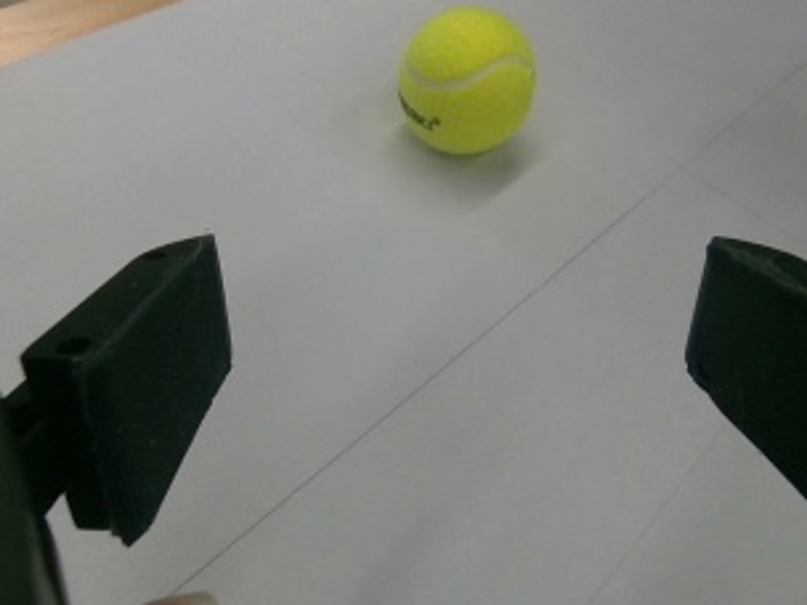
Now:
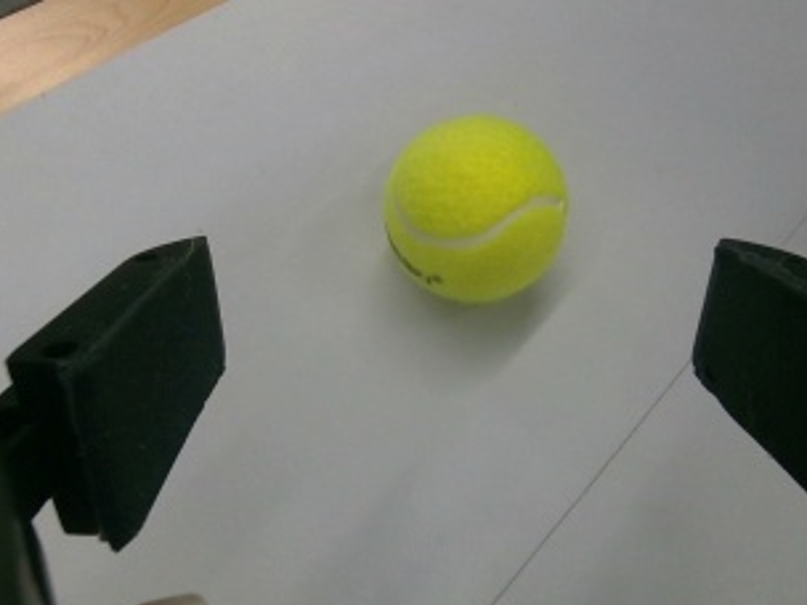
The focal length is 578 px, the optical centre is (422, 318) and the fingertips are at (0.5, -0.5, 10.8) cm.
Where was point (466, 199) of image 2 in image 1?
[459, 51]
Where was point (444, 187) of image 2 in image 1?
[443, 44]
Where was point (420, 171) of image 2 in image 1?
[426, 38]
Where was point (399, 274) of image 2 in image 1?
[410, 139]
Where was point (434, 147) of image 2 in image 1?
[436, 22]
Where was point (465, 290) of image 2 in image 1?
[458, 132]
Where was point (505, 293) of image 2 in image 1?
[490, 142]
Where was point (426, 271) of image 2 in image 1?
[428, 117]
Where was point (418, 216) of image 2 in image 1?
[423, 68]
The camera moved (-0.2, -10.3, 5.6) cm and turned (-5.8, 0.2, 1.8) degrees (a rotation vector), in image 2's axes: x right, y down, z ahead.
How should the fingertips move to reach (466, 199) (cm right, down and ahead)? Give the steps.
In image 1: (459, 51)
Lens distortion: small
Corrected for the turn = (459, 51) rotated by (5.8, -0.2, -1.8) degrees = (449, -25)
Disparity in y = -25 − 199 = -224 px
Pixels from centre = -25 − 318 = -343 px
Depth = (focal length × move down − pixels from centre × move ahead) / disparity = (578 × (-10.3) − (-343) × 5.6) / (-224) = (-5953.4 − (-1920.8)) / (-224) = -4032.6 / (-224) = 18.0 cm
Right of the camera = (x − centre x) × depth / focal length = (466 − 422) × 18.0 / 578 = 1.4 cm
Down from the camera = (y − centre y) × depth / focal length = (199 − 318) × 18.0 / 578 = -3.7 cm
From the fingertips = (right, down, depth) − fingertips = (1.4, -3.7, 18.0) − (0.5, -0.5, 10.8) = (0.9, -3.2, 7.2) cm
Between the fingers? no
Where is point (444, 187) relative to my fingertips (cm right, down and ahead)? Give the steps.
In image 1: (443, 44)
Lens distortion: small
Corrected for the turn = (443, 44) rotated by (5.8, -0.2, -1.8) degrees = (432, -32)
Disparity in y = -32 − 187 = -219 px
Pixels from centre = -32 − 318 = -350 px
Depth = (focal length × move down − pixels from centre × move ahead) / disparity = (578 × (-10.3) − (-350) × 5.6) / (-219) = (-5953.4 − (-1960)) / (-219) = -3993.4 / (-219) = 18.2 cm
Right of the camera = (x − centre x) × depth / focal length = (444 − 422) × 18.2 / 578 = 0.7 cm
Down from the camera = (y − centre y) × depth / focal length = (187 − 318) × 18.2 / 578 = -4.1 cm
From the fingertips = (right, down, depth) − fingertips = (0.7, -4.1, 18.2) − (0.5, -0.5, 10.8) = (0.2, -3.6, 7.4) cm
Between the fingers? no
